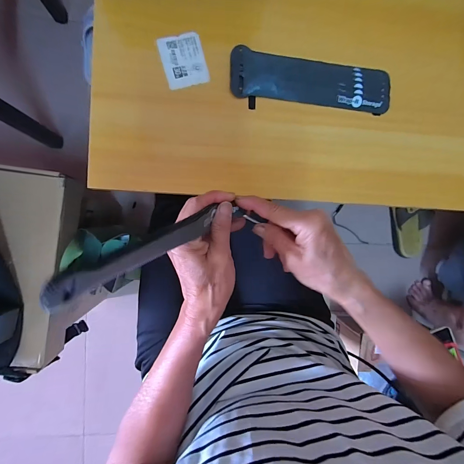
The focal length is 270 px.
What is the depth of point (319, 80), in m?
0.324
